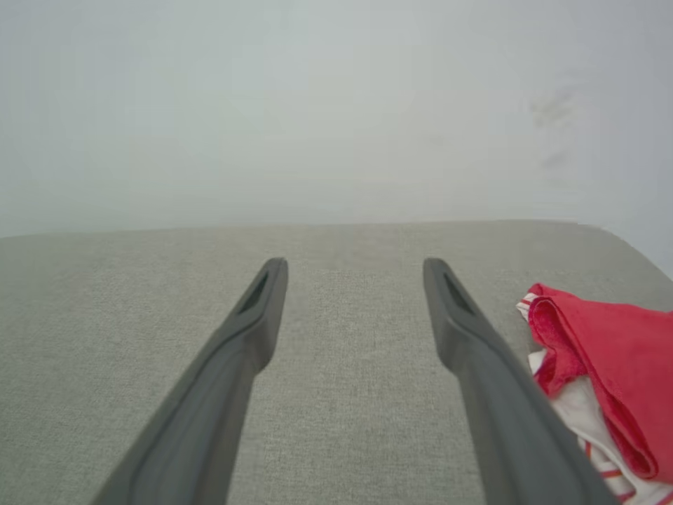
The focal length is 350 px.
The spot at pixel (423, 388) is at a depth of 25.1 cm.
Measured from the camera, the spot at pixel (382, 209) is 68.1 cm away.
Seen from the camera, the spot at pixel (578, 160) lies at a depth of 58.5 cm.
Depth comparison of the spot at pixel (66, 366) and the spot at pixel (562, 394): the farther is the spot at pixel (66, 366).
The spot at pixel (99, 146) and the spot at pixel (361, 384) differ in depth, and the closer of them is the spot at pixel (361, 384).
